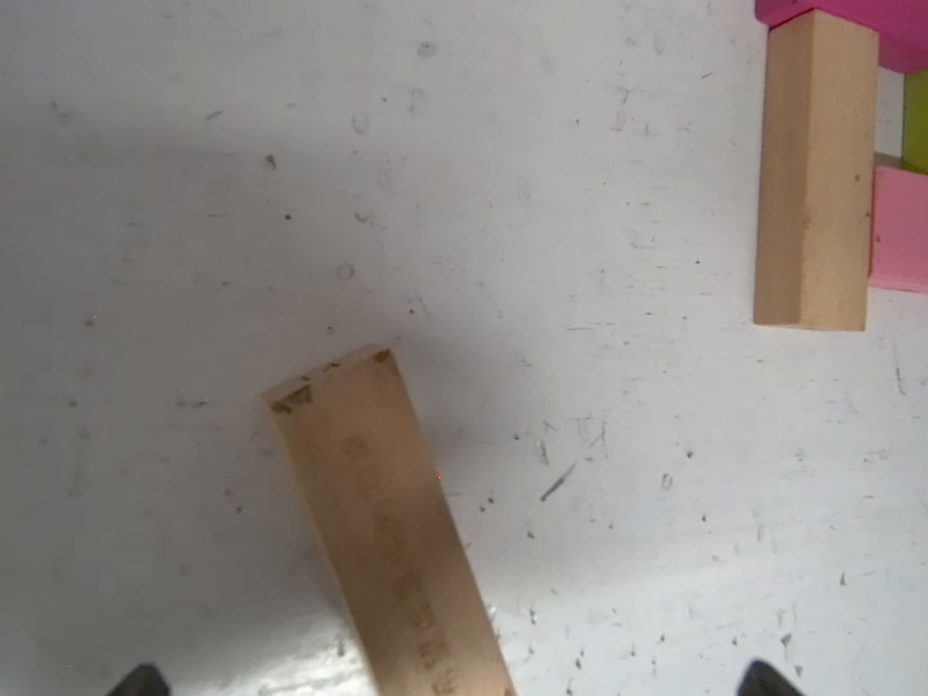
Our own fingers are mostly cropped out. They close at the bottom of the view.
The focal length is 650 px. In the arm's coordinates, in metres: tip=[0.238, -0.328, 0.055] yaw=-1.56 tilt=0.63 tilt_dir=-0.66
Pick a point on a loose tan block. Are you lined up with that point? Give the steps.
Loose tan block: at (392, 562)
Going straight down, the gripper lands at: (387, 620)
Offset right in the picture ≈ 0.000 m
Offset up in the picture ≈ 0.010 m
Picture right, in the arm's axes = (cos(yaw), sin(yaw)) = (cos(-1.56), sin(-1.56)) = (0.011, -1.000)
Picture up, in the arm's axes = (-sin(yaw), cos(yaw)) = (1.000, 0.011)
Move = offset right * picture right + offset up * picture up = 0.000 * (0.011, -1.000) + 0.010 * (1.000, 0.011) = (0.010, 0.000) m
Goal = tip + move = (0.238, -0.328) + (0.010, 0.000) = (0.248, -0.328) m
Length of the move = sqrt(0.010^2 + 0.000^2) = 0.010 m
Lined up (within 0.02 m)? 0.010 < 0.02, so yes
